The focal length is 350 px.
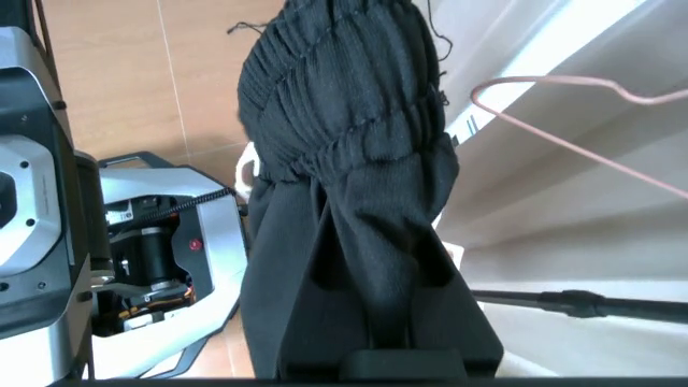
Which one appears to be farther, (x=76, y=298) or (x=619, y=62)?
(x=619, y=62)

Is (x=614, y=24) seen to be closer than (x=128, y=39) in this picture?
Yes

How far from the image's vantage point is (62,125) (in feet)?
1.305

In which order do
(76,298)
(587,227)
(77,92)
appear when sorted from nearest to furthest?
1. (76,298)
2. (587,227)
3. (77,92)

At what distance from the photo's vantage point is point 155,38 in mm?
1302

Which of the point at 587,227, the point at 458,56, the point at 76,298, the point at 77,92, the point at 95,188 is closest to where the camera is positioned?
the point at 76,298

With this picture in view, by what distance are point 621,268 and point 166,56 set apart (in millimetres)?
1488

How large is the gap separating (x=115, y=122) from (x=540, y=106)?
131.3 cm

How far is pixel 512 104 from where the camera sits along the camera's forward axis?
0.768 m

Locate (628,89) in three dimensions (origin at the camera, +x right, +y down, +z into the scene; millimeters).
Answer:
(420, -152, 501)

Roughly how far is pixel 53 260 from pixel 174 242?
1.989ft

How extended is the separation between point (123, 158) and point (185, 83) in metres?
0.447

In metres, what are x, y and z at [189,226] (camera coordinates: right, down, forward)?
(-0.414, 0.089, 0.945)

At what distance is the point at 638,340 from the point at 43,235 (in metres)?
0.923

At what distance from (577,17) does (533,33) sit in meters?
0.074

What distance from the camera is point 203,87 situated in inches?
50.73

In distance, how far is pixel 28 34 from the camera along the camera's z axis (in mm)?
380

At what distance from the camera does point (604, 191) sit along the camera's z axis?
591 millimetres

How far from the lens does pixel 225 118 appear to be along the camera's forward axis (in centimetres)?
127.5

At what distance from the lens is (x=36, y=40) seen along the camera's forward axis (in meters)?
0.387

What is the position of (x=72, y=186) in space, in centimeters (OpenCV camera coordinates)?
(-30.2, -0.8, 38.5)

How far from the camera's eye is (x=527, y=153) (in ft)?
2.520
